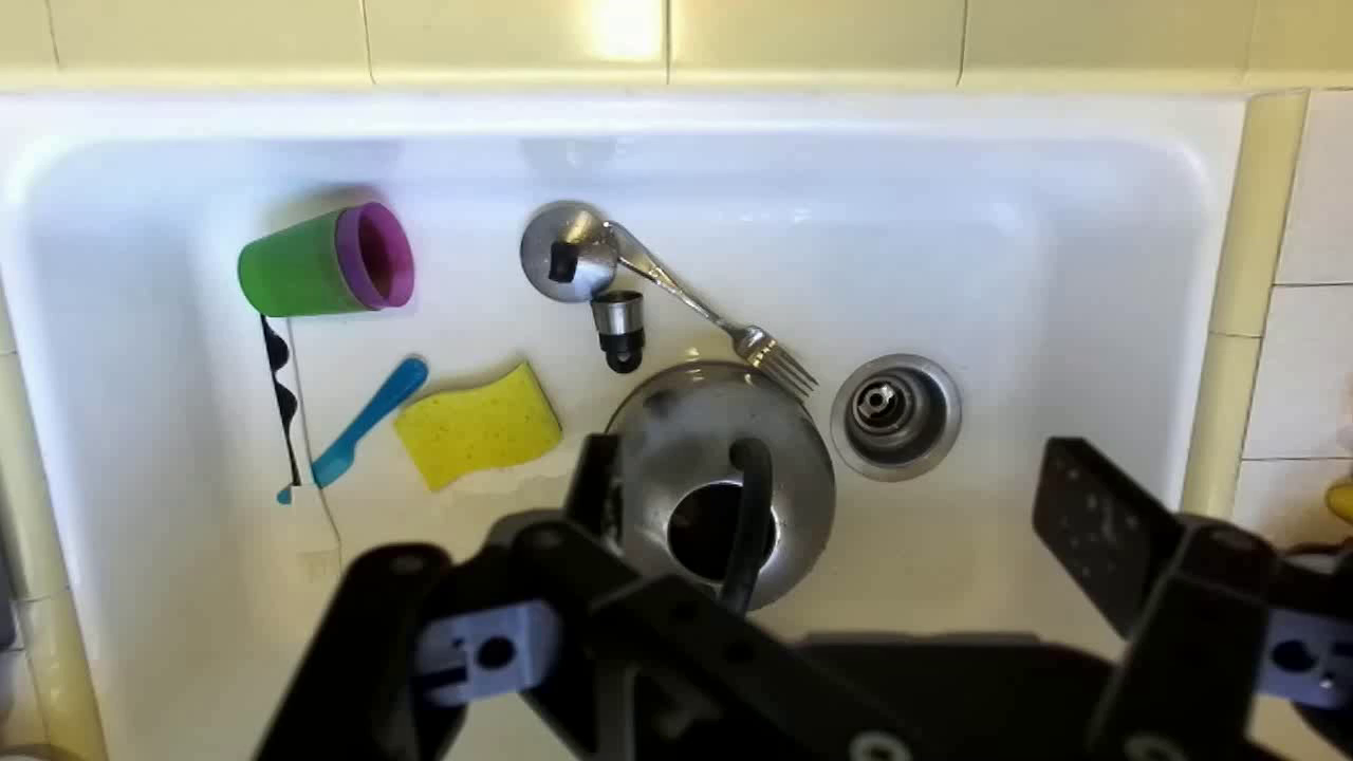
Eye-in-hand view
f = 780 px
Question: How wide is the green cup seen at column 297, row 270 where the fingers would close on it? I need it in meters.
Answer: 0.067 meters

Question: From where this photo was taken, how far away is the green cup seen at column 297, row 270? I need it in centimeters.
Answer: 52.5 centimeters

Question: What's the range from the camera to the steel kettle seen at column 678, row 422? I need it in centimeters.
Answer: 56.2 centimeters

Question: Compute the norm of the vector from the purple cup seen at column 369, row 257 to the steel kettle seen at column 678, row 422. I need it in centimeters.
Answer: 25.0 centimeters

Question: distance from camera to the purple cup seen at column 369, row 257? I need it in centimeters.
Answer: 55.4 centimeters

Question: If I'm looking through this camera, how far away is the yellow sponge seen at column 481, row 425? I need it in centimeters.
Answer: 61.1 centimeters

